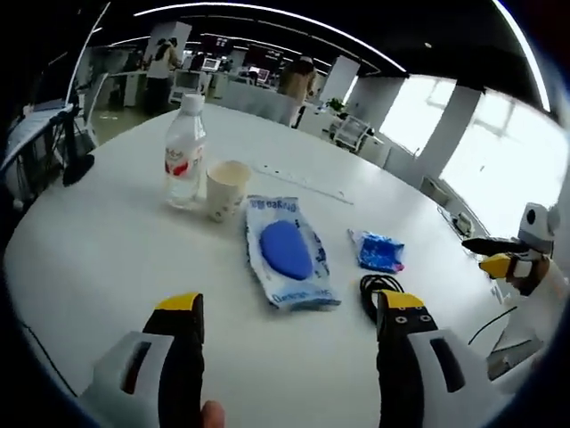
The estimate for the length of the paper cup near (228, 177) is 8.7 centimetres.
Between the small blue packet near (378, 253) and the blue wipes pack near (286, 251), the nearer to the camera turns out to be the blue wipes pack.
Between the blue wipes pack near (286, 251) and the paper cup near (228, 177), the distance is 14.0 centimetres.
